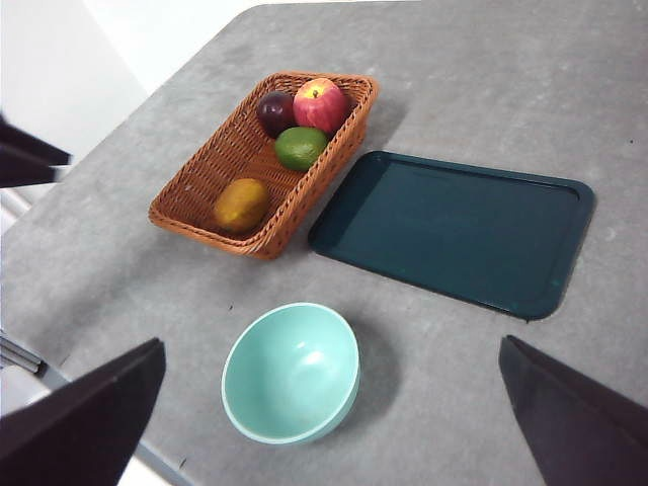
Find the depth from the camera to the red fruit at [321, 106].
55.6 cm.
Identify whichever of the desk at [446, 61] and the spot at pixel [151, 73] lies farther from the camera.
The spot at pixel [151, 73].
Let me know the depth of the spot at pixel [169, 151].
73.6 cm.
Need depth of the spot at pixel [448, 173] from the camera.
52.0 cm.
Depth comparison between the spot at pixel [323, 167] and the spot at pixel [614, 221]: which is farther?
The spot at pixel [323, 167].
